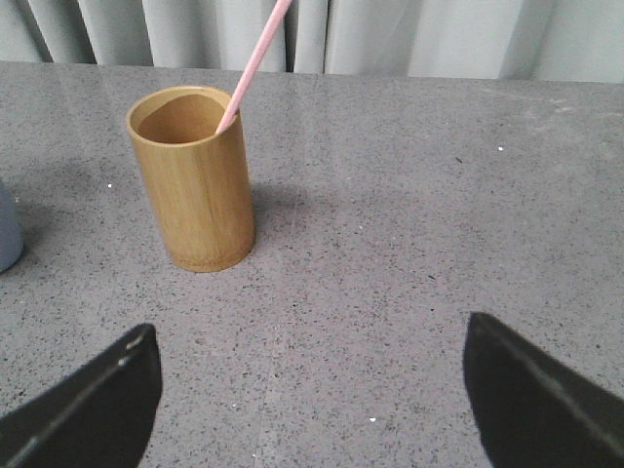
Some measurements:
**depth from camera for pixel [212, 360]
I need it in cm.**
33.9 centimetres

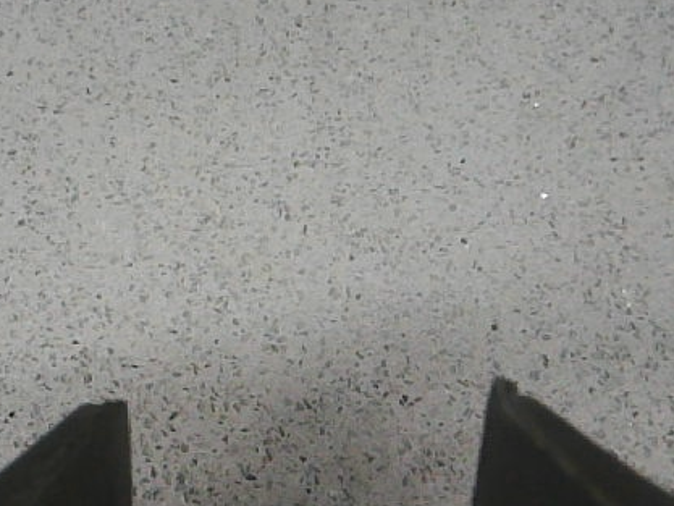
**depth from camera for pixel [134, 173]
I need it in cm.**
29.9 centimetres

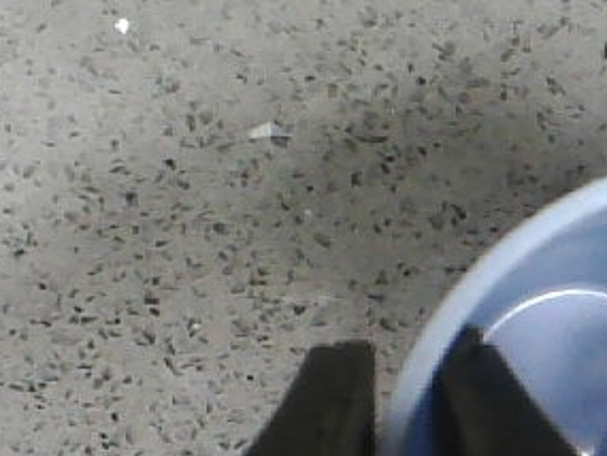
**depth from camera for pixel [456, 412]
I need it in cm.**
10.1 centimetres

